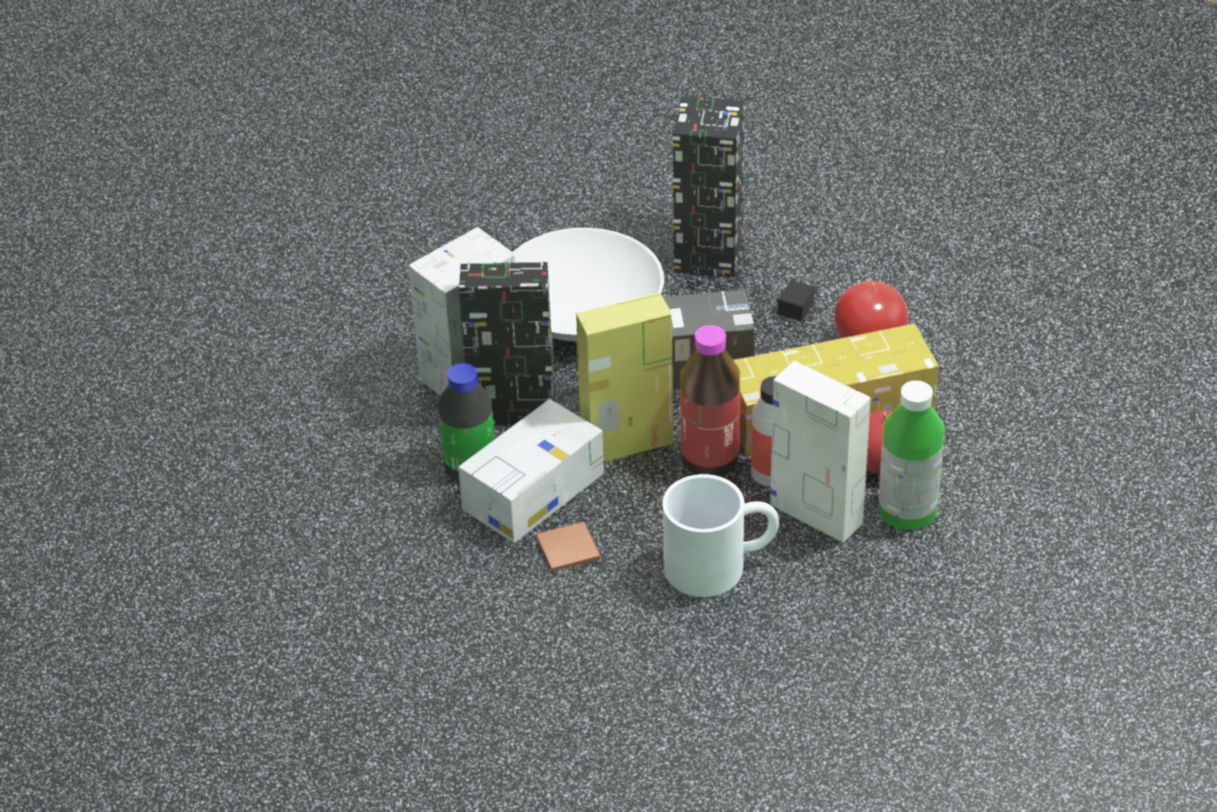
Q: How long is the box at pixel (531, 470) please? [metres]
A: 0.15 metres.
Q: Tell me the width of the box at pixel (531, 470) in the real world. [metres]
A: 0.09 metres.
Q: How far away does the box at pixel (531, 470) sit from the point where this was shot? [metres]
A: 2.56 metres.
